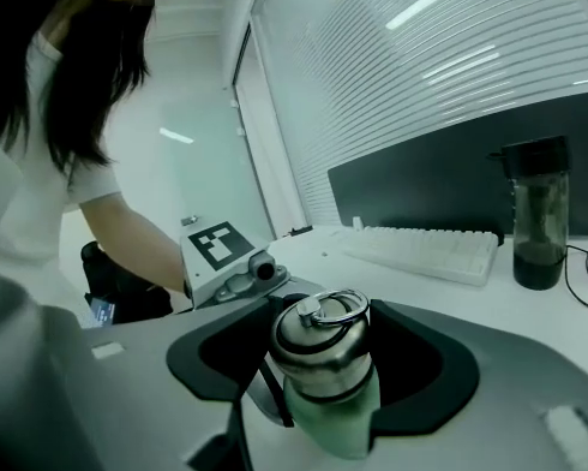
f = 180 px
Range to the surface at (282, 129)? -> 0.96 metres
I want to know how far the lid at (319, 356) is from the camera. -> 0.07 metres
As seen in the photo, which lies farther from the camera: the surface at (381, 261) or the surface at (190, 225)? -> the surface at (190, 225)
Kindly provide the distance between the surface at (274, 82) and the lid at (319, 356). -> 1.24 metres
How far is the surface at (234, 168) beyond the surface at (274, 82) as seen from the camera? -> 0.90 metres
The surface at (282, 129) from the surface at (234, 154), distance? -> 0.96 metres
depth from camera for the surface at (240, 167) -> 1.77 metres
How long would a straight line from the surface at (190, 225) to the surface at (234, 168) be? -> 0.71 metres
